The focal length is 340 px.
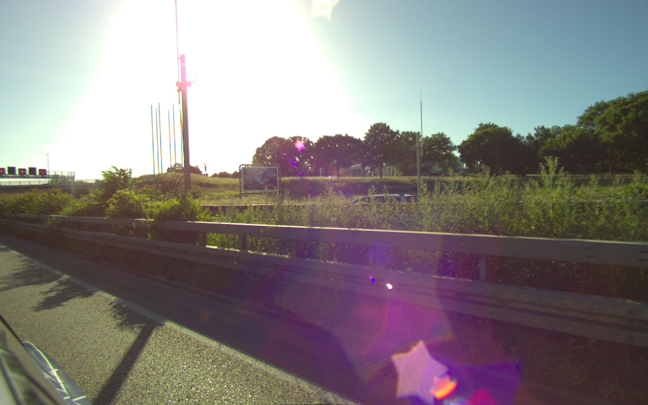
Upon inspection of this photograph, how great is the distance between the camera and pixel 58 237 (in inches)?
473

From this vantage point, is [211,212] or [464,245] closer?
[464,245]

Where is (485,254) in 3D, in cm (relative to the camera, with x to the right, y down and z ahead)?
(181, 56, 365)

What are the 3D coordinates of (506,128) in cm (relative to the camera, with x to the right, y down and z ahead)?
(3655, -1389, 6568)

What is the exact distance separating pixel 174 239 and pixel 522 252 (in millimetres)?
6375

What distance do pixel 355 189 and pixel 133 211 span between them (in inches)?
2375

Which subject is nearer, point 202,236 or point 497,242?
point 497,242

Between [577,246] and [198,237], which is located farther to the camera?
[198,237]

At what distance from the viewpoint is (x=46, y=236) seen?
13.5m

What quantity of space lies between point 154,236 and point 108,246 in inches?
97.5

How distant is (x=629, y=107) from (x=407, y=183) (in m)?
36.4

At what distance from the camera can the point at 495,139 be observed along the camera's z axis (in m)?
63.1

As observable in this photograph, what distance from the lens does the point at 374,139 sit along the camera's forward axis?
260ft

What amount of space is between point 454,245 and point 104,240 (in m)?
9.45

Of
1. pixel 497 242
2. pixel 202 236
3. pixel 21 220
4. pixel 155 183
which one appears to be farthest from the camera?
pixel 21 220

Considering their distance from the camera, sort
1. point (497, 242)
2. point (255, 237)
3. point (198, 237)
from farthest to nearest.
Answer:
point (198, 237) → point (255, 237) → point (497, 242)

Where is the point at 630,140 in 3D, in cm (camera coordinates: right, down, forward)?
(4585, -869, 4956)

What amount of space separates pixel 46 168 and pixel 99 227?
88110mm

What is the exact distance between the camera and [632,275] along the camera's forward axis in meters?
3.23

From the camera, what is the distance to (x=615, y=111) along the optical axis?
174 ft

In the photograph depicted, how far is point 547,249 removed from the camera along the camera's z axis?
9.61 ft

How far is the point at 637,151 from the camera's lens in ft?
185

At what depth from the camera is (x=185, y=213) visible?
281 inches
